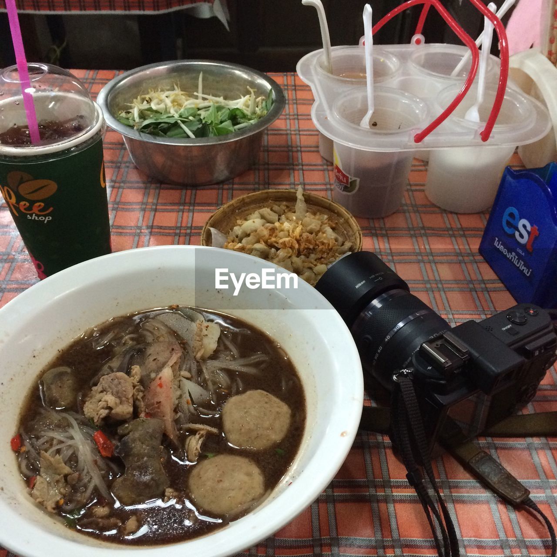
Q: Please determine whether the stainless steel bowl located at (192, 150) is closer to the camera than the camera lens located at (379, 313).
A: No.
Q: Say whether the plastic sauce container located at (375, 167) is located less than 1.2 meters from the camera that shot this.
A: Yes.
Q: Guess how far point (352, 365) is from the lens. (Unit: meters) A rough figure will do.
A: 0.43 meters.
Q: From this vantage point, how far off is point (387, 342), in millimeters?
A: 471 millimeters.
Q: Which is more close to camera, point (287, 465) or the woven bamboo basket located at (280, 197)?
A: Point (287, 465).
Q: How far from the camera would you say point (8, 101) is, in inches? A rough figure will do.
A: 20 inches.
